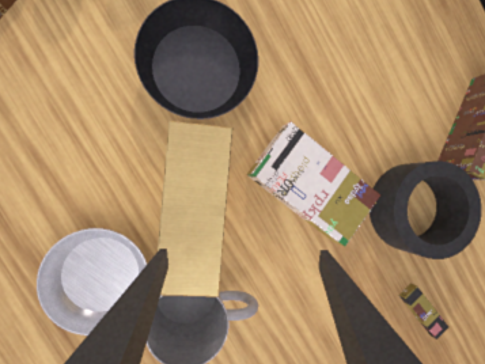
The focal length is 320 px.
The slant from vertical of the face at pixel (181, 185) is 90°.
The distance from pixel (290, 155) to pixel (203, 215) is 0.163 m.
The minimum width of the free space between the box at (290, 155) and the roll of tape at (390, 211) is 0.005 m.
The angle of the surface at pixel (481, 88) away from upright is 0°.
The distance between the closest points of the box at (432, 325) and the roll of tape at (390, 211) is 0.040 m.
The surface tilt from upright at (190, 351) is 1°.
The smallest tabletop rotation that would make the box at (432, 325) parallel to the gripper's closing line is 50°.
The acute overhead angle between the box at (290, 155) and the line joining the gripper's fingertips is 37°.
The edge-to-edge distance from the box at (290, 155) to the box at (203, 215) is 0.040 m.
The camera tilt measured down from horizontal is 80°.
